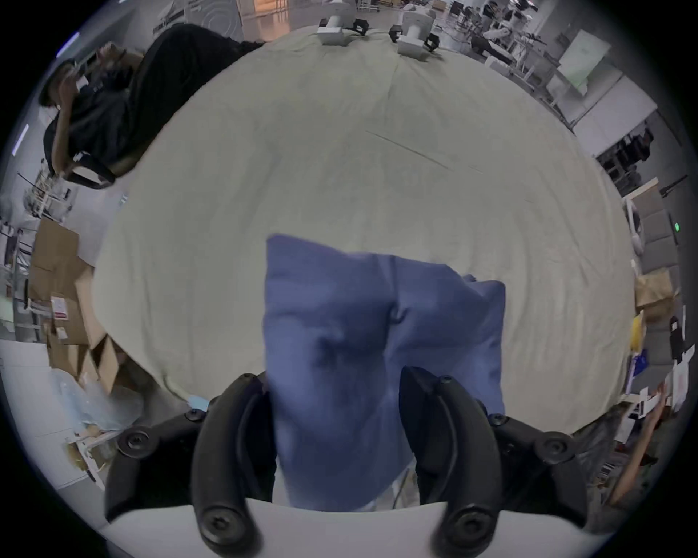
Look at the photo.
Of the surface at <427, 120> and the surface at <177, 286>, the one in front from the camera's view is the surface at <177, 286>.
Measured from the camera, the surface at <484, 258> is 20.4 centimeters away.
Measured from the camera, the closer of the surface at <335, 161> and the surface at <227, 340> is the surface at <227, 340>.
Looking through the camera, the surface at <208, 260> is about 19.6 centimeters away.
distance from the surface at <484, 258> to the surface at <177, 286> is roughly 36.1 centimeters
